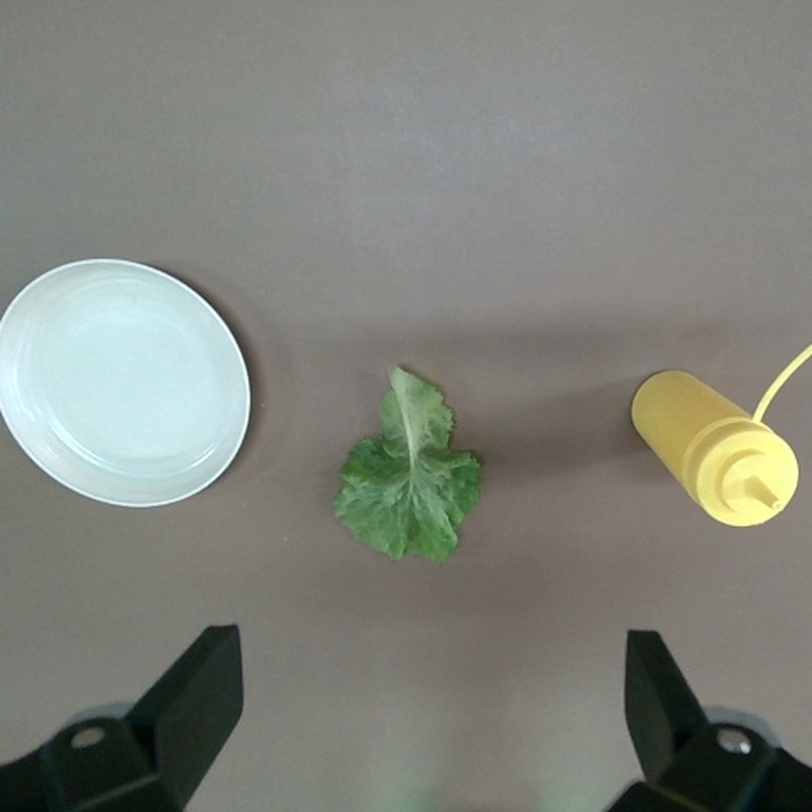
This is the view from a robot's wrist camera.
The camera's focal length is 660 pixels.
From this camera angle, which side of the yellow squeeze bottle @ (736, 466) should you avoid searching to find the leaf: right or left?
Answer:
Right.
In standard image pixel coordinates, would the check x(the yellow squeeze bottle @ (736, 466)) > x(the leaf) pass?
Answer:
Yes.
